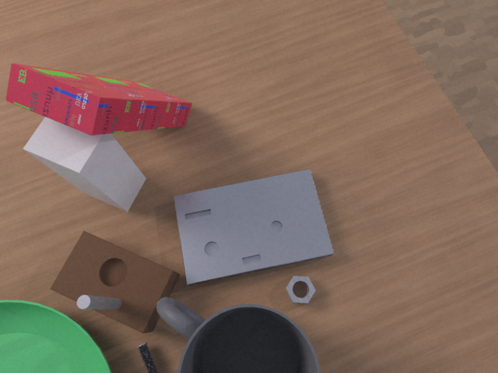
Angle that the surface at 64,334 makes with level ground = 25°
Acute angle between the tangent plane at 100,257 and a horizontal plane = 0°
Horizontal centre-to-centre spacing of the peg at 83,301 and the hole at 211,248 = 0.076 meters
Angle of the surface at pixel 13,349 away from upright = 90°
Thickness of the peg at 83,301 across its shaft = 0.008 meters
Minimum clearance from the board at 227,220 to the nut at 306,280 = 0.010 meters
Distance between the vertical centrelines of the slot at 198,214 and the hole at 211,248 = 0.030 meters
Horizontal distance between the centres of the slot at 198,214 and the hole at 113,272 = 0.074 meters
